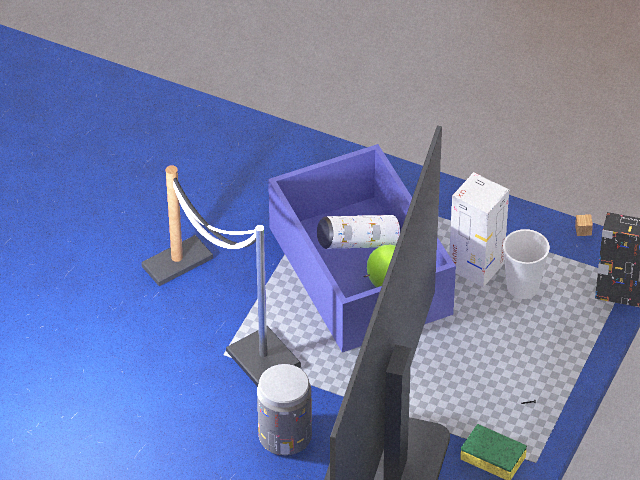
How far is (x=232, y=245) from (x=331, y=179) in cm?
33.5

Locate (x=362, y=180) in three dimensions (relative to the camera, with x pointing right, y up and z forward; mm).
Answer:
(72, 101, 4530)

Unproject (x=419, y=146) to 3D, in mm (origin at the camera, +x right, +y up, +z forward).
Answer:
(208, 196, 5612)

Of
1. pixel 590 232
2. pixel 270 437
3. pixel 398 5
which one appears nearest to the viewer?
pixel 270 437

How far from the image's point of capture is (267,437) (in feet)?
13.721

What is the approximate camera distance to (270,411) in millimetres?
4128

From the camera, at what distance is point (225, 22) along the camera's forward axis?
19.251 ft

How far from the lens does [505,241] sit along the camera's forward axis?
14.349 feet

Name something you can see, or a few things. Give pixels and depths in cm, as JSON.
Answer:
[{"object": "block", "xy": [583, 225], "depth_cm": 450.1}, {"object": "jar", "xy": [284, 409], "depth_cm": 412.0}]

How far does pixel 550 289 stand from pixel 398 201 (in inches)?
11.46

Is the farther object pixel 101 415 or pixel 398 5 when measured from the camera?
pixel 398 5

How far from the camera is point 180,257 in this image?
445.6cm

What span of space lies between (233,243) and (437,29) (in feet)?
5.722

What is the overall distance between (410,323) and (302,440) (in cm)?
25.9

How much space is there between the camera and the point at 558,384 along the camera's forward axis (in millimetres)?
4300

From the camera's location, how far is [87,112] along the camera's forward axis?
4.719m

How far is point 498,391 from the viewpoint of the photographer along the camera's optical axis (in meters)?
4.291

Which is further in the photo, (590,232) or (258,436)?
(590,232)
